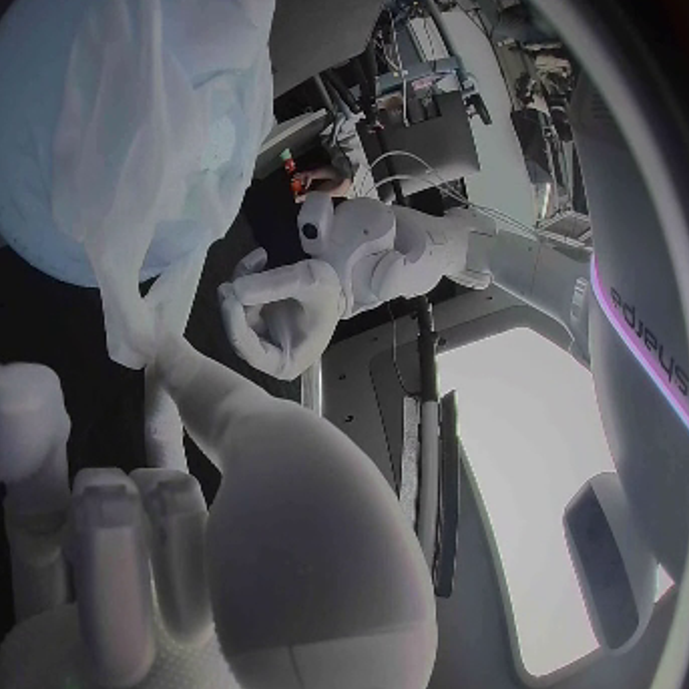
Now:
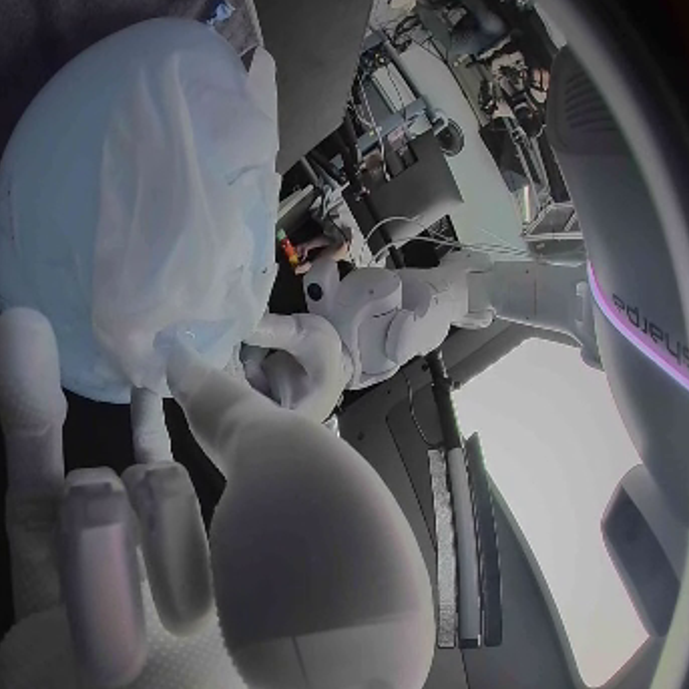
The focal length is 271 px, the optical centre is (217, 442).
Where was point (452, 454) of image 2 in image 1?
[427, 406]
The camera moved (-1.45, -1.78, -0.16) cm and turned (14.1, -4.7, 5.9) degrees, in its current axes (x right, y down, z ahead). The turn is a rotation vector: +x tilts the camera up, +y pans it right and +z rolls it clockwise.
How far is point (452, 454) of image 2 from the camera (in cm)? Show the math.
In image 1: (427, 406)
Lens distortion: too large to triangulate
Depth ≈ 49.1 cm
